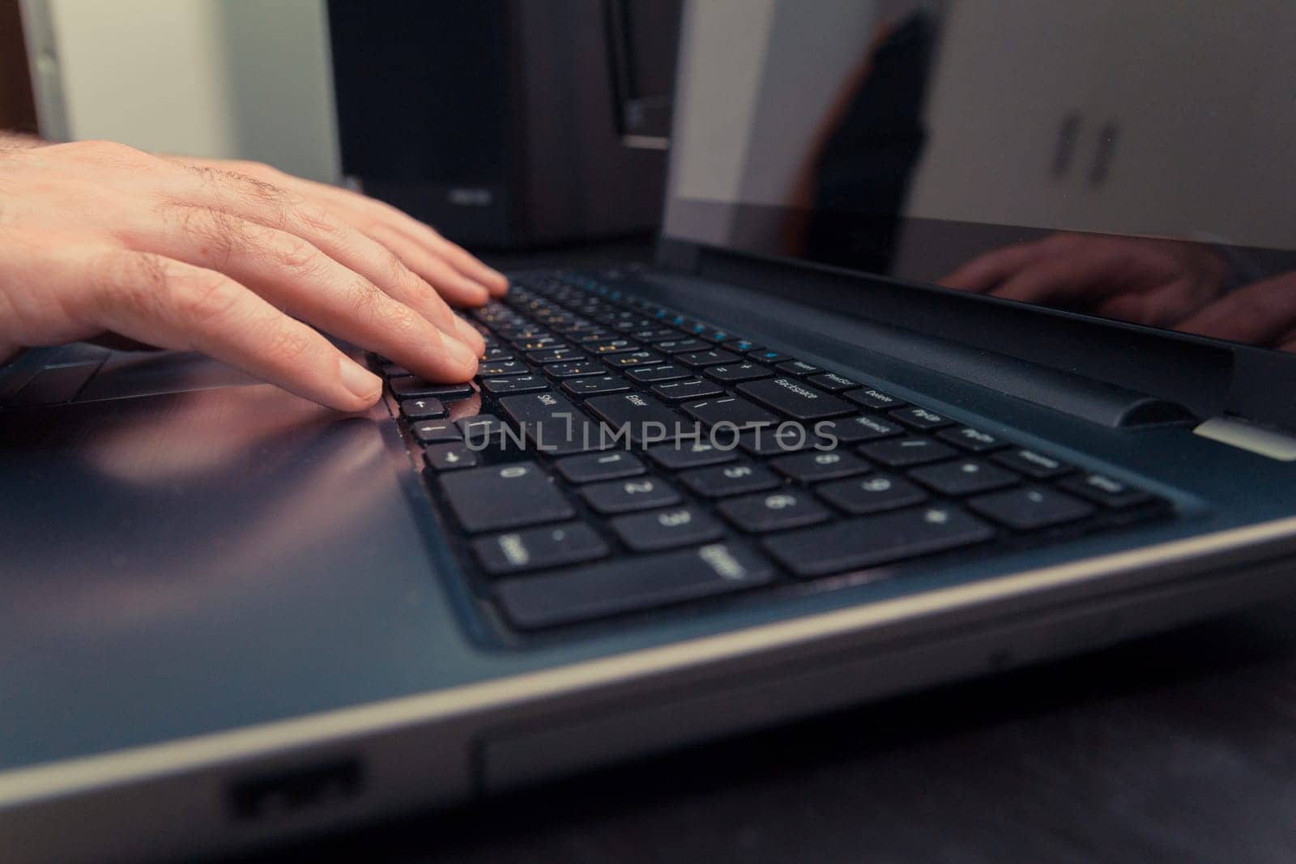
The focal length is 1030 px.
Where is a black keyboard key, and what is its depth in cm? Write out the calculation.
Pixel: (628, 585)
Endpoints: (502, 605), (766, 563)
Size in pixels = √((766 − 502)² + (605 − 563)²) = 267 px
Real size ≈ 3.2 cm
Distance from the camera = focal length × real size ÷ size in pixels = 1030 × 3.2 ÷ 267 = 12.3 cm
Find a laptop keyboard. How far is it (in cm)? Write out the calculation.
Pixel: (704, 468)
Endpoints: (412, 436), (1164, 513)
Size in pixels = √((1164 − 412)² + (513 − 436)²) = 756 px
Real size ≈ 11.3 cm
Distance from the camera = focal length × real size ÷ size in pixels = 1030 × 11.3 ÷ 756 = 15.4 cm
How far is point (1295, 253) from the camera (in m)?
0.172
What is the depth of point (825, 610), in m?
0.120
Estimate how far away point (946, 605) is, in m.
0.122
